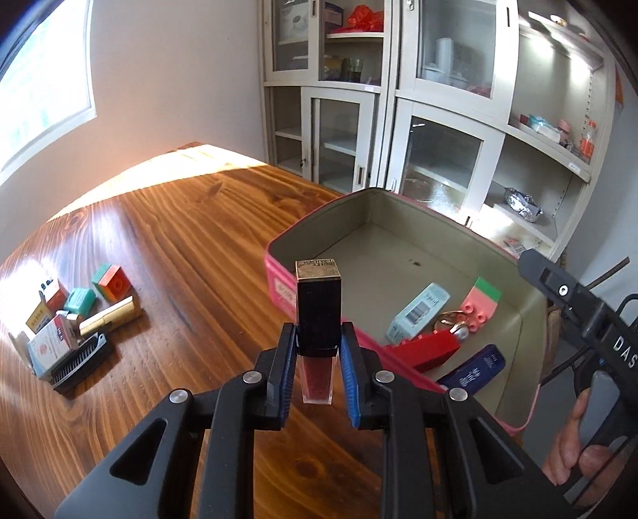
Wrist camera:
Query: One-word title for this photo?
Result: Sorting
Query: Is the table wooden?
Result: Yes, the table has a visible wood grain.
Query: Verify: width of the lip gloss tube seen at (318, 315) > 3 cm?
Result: No
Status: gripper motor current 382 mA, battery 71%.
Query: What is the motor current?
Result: The gripper motor current is 382 mA.
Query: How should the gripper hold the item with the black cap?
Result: Gently, upright, without squeezing hard.
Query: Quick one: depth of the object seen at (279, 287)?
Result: 19.6 cm
